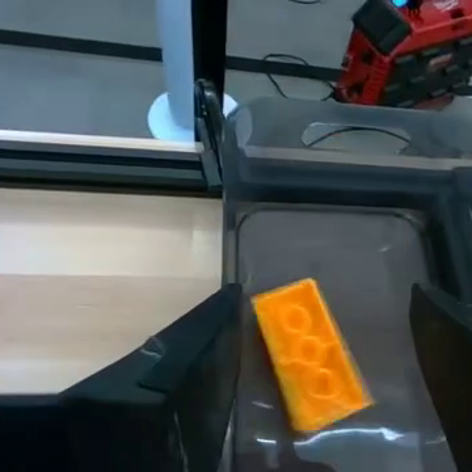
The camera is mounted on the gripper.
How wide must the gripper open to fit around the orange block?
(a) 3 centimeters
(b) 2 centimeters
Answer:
a
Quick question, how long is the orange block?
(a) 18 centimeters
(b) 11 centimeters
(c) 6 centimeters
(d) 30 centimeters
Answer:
c
